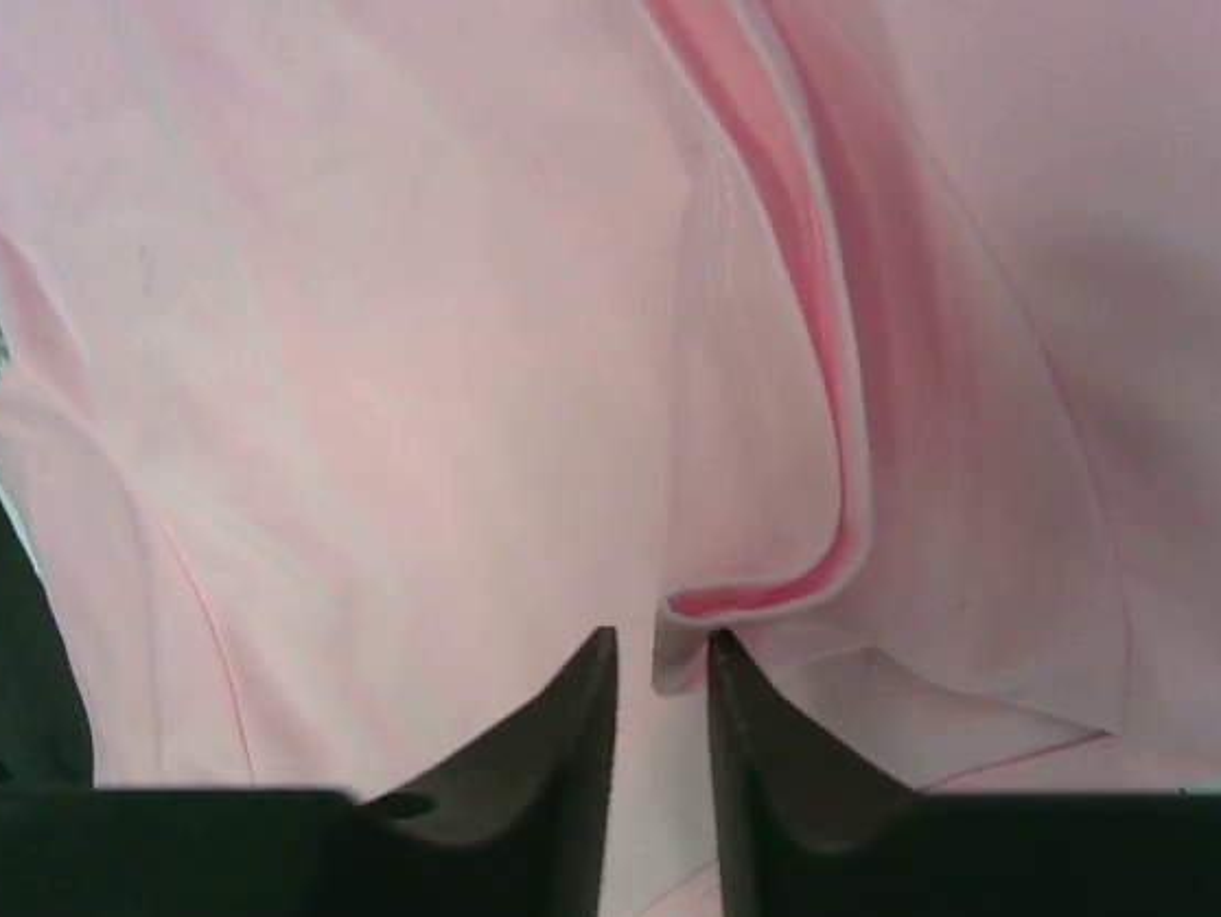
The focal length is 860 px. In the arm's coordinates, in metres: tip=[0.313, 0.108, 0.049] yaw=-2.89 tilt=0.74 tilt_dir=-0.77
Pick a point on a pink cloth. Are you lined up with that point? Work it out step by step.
Pink cloth: pixel (913, 340)
Going straight down, the gripper lands at: (713, 604)
Gap right in the image ≈ 0.034 m
Gap up in the image ≈ 0.051 m
Image right, in the arm's axes = (cos(yaw), sin(yaw)) = (cos(-2.89), sin(-2.89)) = (-0.969, -0.249)
Image up, in the arm's axes = (-sin(yaw), cos(yaw)) = (0.249, -0.969)
Move = gap right × image right + gap up × image up = 0.034 × (-0.969, -0.249) + 0.051 × (0.249, -0.969) = (-0.020, -0.058) m
New position = tip + move = (0.313, 0.108) + (-0.020, -0.058) = (0.293, 0.050) m
Distance to move = √((-0.020)² + (-0.058)²) = 0.061 m
Lined up (within 0.02 m)? 0.061 ≥ 0.02, so no
